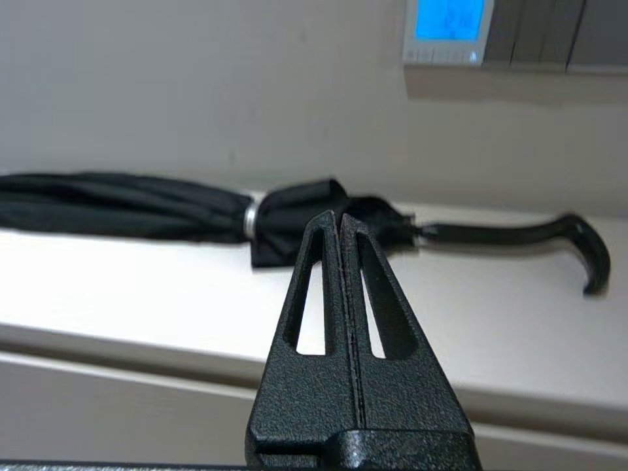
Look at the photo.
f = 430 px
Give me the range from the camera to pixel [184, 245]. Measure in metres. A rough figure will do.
0.47
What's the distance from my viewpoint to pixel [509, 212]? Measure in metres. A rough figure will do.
0.54
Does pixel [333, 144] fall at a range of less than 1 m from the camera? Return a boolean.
true
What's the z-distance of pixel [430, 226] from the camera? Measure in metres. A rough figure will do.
0.45
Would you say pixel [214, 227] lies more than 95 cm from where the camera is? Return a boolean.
false
